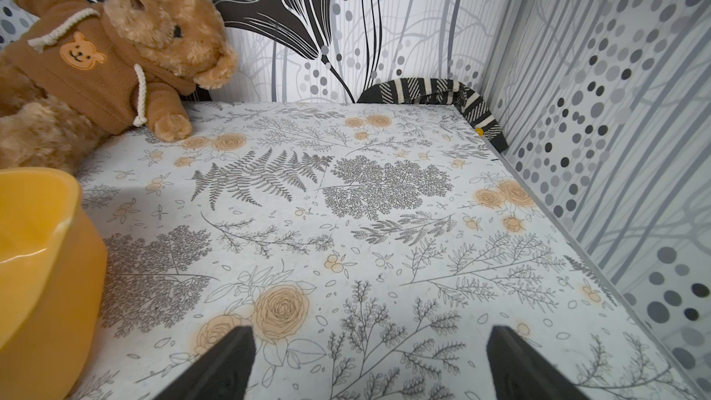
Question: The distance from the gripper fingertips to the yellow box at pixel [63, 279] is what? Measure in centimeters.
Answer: 18.0 cm

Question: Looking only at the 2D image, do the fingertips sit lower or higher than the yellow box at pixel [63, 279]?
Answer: lower

